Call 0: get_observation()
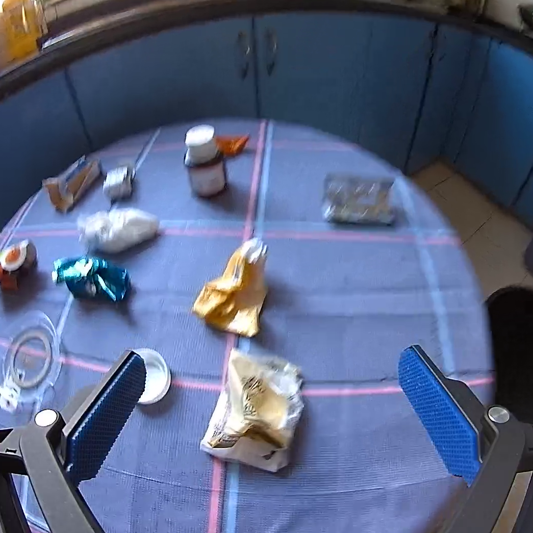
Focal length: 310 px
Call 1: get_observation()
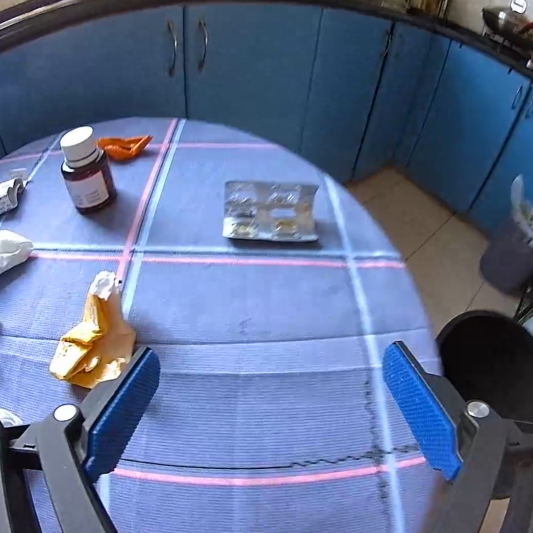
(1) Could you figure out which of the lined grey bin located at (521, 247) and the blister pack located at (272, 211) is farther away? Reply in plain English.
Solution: Probably the lined grey bin.
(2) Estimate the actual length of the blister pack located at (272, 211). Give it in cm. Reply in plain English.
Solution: It's 7.3 centimeters long.
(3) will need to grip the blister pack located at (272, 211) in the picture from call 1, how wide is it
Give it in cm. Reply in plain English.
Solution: The blister pack located at (272, 211) in the picture from call 1: about 4.7 centimeters.
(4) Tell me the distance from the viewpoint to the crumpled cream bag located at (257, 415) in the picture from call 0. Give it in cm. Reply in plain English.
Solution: About 17.3 centimeters.
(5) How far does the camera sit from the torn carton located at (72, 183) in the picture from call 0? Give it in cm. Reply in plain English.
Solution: About 33.5 centimeters.
